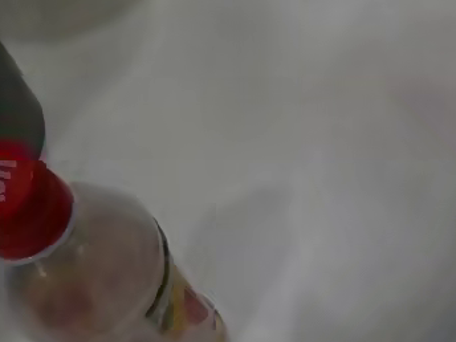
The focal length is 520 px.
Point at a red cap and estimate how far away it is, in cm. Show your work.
Location: (8, 202)
Opposite edges: (17, 145), (17, 259)
Apparent size = 259 - 145 = 114 px
Real size: about 3.5 cm
Distance = focal length * real size / apparent size = 520 * 3.5 / 114 = 16.0 cm
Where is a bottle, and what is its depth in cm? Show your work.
Location: (104, 281)
Opposite edges: (17, 315), (155, 220)
Apparent size = sqrt((155 - 17)^2 + (315 - 220)^2) = 168 px
Real size: about 6.1 cm
Distance = focal length * real size / apparent size = 520 * 6.1 / 168 = 18.9 cm
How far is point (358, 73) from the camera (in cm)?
41.3
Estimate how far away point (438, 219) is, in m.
0.355
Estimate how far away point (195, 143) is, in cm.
40.3
